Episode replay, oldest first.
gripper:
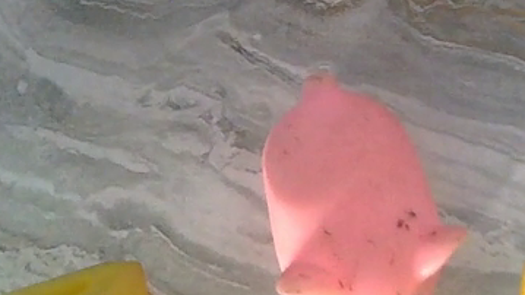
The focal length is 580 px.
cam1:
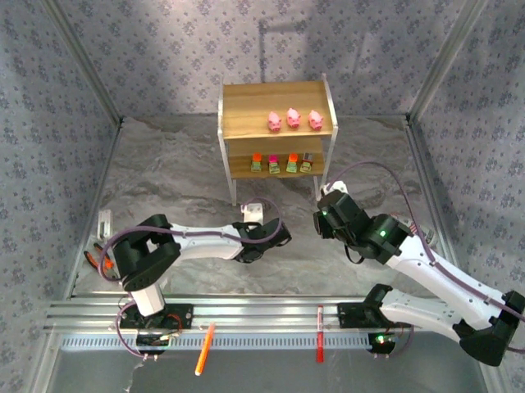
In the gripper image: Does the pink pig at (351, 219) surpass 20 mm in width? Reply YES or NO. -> YES
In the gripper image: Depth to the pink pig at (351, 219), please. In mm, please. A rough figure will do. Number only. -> 98
